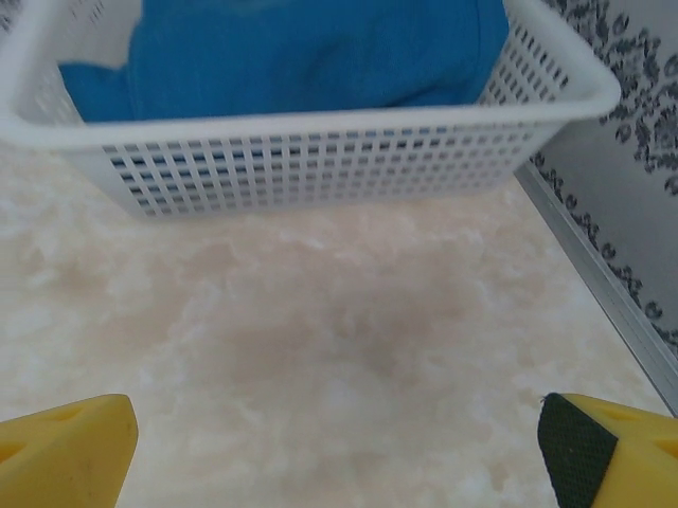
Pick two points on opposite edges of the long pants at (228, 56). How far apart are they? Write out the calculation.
Actual span ≈ 29.3 cm
Endpoints: (59, 64), (504, 44)
Apparent span = √((504 − 59)² + (64 − 44)²) = 445 px
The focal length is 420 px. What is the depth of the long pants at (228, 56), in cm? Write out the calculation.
Distance = focal length × actual span / apparent span = 420 × 29.3 / 445 = 27.7 cm
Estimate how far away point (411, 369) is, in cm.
24.4
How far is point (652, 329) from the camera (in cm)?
32.1
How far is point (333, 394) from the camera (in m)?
0.232
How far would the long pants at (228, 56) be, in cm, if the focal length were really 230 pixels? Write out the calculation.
Distance = focal length × actual span / apparent span = 230 × 29.3 / 445 = 15.1 cm
